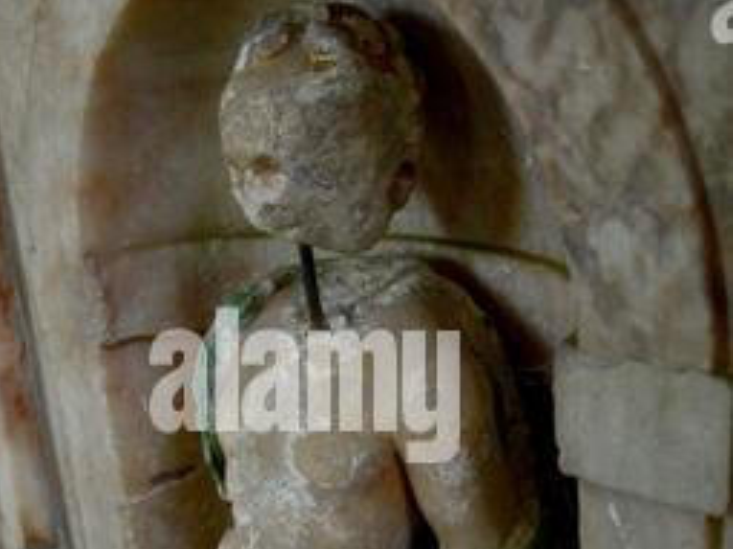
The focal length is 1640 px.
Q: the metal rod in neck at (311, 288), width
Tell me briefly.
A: Roughly 0.7 cm.
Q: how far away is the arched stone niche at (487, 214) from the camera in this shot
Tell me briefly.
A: 92.9 cm, roughly.
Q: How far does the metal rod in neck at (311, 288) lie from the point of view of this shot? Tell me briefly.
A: I'd say 92.0 cm.
